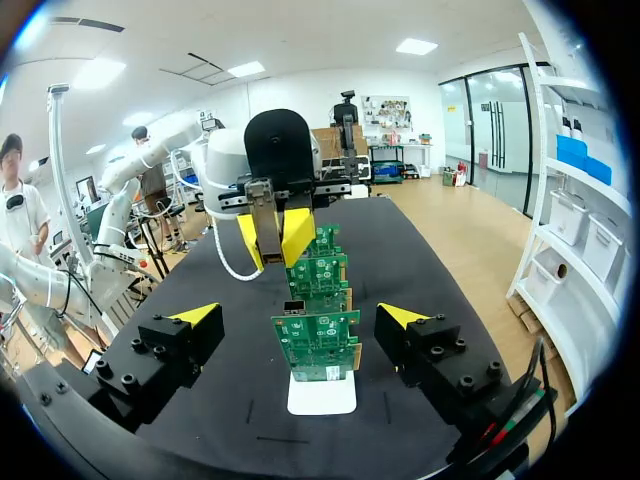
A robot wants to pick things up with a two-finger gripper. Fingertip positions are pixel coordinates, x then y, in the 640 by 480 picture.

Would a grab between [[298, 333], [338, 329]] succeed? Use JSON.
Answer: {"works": false, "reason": "too_narrow"}

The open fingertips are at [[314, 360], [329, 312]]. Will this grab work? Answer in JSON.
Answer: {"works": true}

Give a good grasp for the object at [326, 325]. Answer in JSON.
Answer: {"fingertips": [[271, 332], [367, 327]]}

